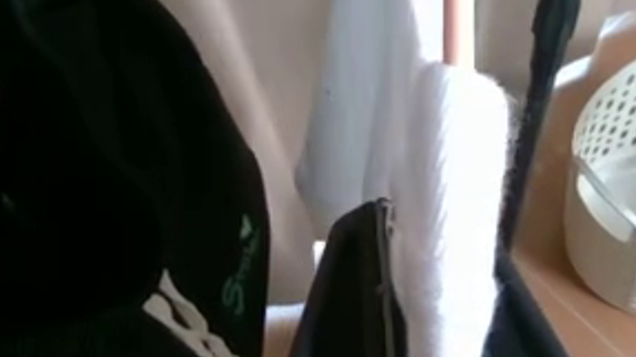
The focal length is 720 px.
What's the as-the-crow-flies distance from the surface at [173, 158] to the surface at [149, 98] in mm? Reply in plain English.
Between the surface at [173, 158] and the surface at [149, 98], the distance is 48 mm.
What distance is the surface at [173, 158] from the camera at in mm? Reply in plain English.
The camera is separated from the surface at [173, 158] by 500 mm.
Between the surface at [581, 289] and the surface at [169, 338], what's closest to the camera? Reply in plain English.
Comparing the surface at [581, 289] and the surface at [169, 338], the smaller distance from the camera belongs to the surface at [169, 338].
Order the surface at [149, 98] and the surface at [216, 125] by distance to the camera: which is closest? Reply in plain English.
When the surface at [149, 98] and the surface at [216, 125] are compared by distance to the camera, the closer is the surface at [149, 98].
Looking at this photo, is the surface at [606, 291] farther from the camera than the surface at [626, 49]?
no
